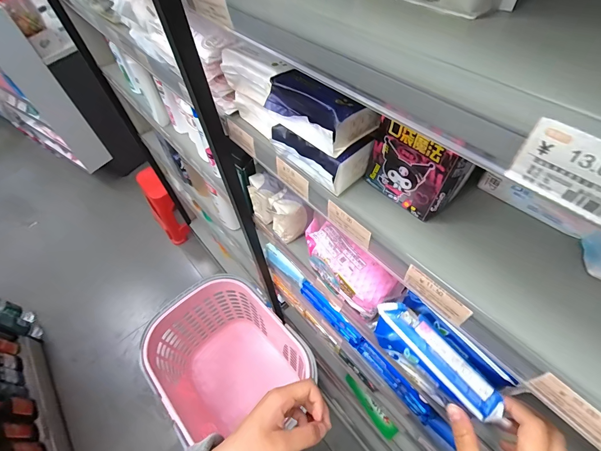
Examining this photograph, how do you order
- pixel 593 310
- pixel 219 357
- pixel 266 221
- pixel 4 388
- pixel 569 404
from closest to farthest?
pixel 569 404, pixel 593 310, pixel 266 221, pixel 219 357, pixel 4 388

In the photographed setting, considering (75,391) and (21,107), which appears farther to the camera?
(21,107)

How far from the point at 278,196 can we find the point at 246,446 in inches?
12.08

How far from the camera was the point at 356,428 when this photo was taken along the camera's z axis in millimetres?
1071

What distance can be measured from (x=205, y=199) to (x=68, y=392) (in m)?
0.966

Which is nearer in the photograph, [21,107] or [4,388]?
[4,388]

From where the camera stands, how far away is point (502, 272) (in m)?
0.308

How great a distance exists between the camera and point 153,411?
122.4 cm

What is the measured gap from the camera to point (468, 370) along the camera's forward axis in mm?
298

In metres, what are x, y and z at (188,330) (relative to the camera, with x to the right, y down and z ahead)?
(-0.299, 0.280, 0.825)

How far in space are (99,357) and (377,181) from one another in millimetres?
1421

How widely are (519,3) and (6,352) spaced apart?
1571 mm

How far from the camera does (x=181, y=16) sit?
29.3 centimetres

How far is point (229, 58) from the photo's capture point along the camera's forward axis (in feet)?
1.088

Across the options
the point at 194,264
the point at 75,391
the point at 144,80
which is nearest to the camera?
the point at 144,80

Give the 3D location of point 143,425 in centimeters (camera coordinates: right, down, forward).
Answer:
(-61.4, 78.0, 120.3)

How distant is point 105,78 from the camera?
1.137 metres

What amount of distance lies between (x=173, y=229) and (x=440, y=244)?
1.460 meters

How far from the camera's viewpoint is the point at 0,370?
1.026m

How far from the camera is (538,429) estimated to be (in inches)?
10.05

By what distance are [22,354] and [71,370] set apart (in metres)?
0.175

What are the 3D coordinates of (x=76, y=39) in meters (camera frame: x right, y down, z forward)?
(-0.811, -0.671, 1.114)

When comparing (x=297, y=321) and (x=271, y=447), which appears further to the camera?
(x=297, y=321)
